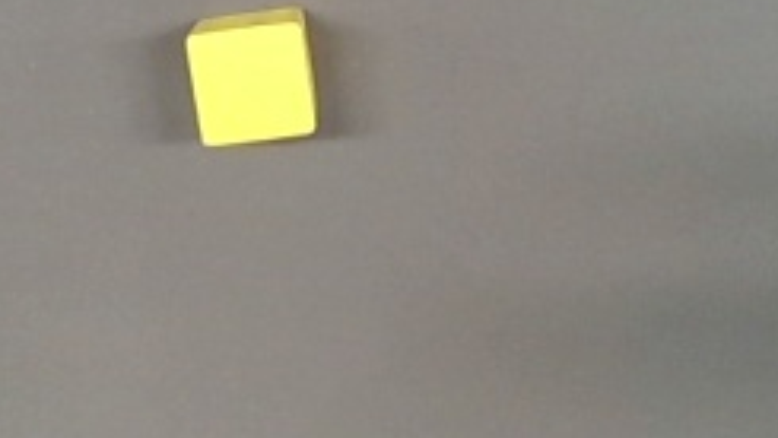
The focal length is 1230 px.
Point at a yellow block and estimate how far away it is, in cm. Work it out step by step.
Location: (252, 58)
Edge pixels: (243, 12), (259, 142)
Apparent size = √((259 - 243)² + (142 - 12)²) = 131 px
Physical size ≈ 5.7 cm
Distance = focal length · physical size / apparent size = 1230 · 5.7 / 131 = 53.5 cm
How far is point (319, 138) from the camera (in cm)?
58.2
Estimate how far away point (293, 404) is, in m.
0.613
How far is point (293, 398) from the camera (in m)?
0.612
